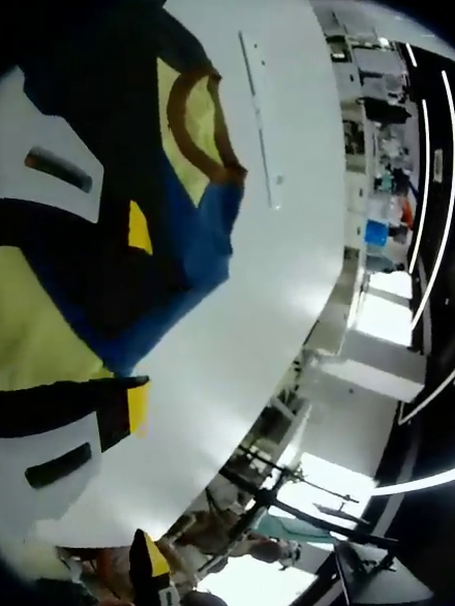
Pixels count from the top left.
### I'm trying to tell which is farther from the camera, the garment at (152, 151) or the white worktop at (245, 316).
The white worktop

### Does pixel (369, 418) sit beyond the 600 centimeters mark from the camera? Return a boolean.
False

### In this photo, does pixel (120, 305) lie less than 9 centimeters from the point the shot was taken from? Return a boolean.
False

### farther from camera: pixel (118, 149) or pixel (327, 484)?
Pixel (327, 484)

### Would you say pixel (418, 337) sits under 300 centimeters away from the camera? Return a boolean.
False

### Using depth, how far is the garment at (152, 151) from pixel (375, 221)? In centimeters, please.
About 242.0 centimeters

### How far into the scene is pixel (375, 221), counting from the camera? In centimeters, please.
About 179.2 centimeters

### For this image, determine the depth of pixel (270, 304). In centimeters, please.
About 35.8 centimeters

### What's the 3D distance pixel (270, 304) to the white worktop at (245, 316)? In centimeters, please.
About 7.5 centimeters

